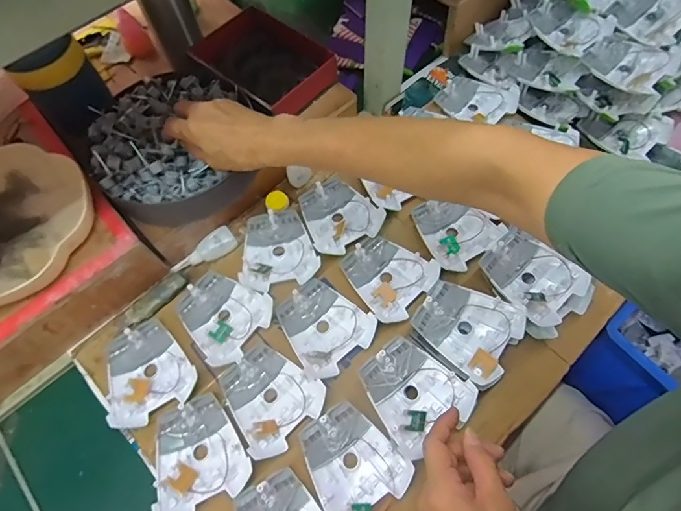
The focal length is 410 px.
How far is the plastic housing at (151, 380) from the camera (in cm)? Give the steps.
Endpoints: (148, 319), (147, 424)
Actual span ≈ 12.4 cm
Span in pixels = √((148 - 147)² + (424 - 319)²) = 105 px
Distance from the camera = focal length · actual span / span in pixels = 410 · 12.4 / 105 = 48.4 cm
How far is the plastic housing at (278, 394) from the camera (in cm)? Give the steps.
Endpoints: (249, 454), (321, 381)
Actual span ≈ 11.8 cm
Span in pixels = √((321 - 249)² + (454 - 381)²) = 103 px
Distance from the camera = focal length · actual span / span in pixels = 410 · 11.8 / 103 = 47.0 cm
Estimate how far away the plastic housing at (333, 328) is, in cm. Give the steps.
Endpoints: (303, 284), (366, 348)
Actual span ≈ 11.0 cm
Span in pixels = √((366 - 303)² + (348 - 284)²) = 90 px
Distance from the camera = focal length · actual span / span in pixels = 410 · 11.0 / 90 = 50.1 cm
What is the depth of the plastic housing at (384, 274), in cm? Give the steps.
Endpoints: (339, 263), (409, 316)
Actual span ≈ 11.1 cm
Span in pixels = √((409 - 339)² + (316 - 263)²) = 88 px
Distance from the camera = focal length · actual span / span in pixels = 410 · 11.1 / 88 = 51.7 cm
